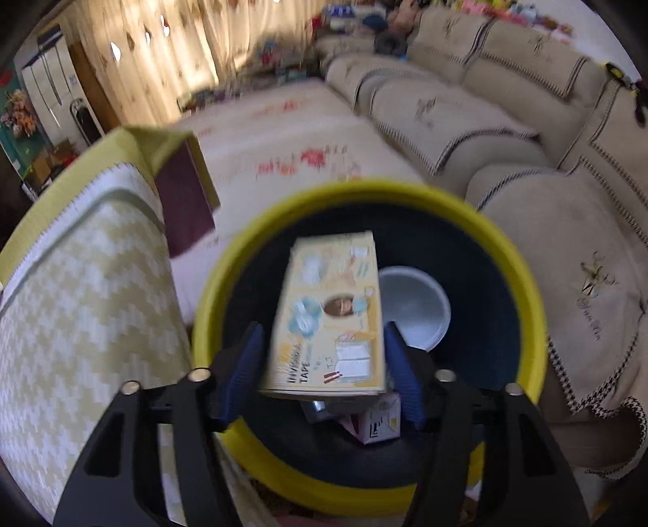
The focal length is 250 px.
The small carton at [375, 424] appears at a camera distance of eighteen centimetres.
The scene depth at pixel [201, 127] is one hundred forty-four centimetres.
Depth-wise, of pixel [259, 188] and the yellow-rimmed bin at [405, 195], the nearer is the yellow-rimmed bin at [405, 195].
The z-distance from the camera to the white cup at [417, 308] is twenty-one centimetres.
Seen from the camera, pixel [354, 57] lies at a depth of one hundred seventeen centimetres.
